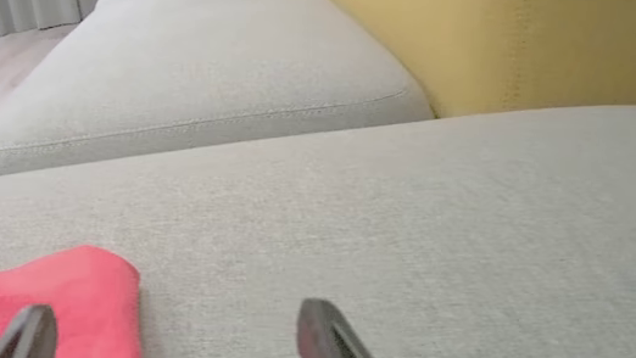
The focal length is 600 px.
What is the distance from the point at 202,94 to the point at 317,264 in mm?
450

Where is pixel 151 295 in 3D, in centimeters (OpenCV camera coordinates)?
(-7.7, 5.4, 27.3)

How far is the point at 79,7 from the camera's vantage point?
3716mm

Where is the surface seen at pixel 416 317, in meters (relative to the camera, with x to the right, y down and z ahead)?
(0.040, 0.058, 0.262)

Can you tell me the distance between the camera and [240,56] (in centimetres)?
79.3

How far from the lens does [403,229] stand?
0.33m

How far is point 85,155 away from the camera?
25.96 inches

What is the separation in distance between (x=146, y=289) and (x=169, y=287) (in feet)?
0.04

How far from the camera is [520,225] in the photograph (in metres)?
0.33

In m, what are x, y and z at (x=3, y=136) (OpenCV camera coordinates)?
(-0.366, -0.056, 0.660)

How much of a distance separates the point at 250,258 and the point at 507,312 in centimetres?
11.6

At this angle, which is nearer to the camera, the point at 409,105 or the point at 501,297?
the point at 501,297

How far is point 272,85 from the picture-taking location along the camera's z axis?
714 millimetres

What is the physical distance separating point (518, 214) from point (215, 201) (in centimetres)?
16.4

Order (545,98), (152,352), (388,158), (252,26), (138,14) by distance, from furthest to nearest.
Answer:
(138,14) → (252,26) → (545,98) → (388,158) → (152,352)

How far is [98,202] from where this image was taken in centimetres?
36.8

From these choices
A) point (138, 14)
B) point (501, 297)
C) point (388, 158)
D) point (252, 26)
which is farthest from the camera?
point (138, 14)

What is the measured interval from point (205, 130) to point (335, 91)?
150mm

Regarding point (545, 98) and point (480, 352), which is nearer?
point (480, 352)

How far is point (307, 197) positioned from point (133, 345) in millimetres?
174

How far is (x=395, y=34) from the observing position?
0.93 metres

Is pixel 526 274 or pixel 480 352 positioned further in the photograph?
pixel 526 274

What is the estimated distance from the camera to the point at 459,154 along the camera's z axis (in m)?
0.42
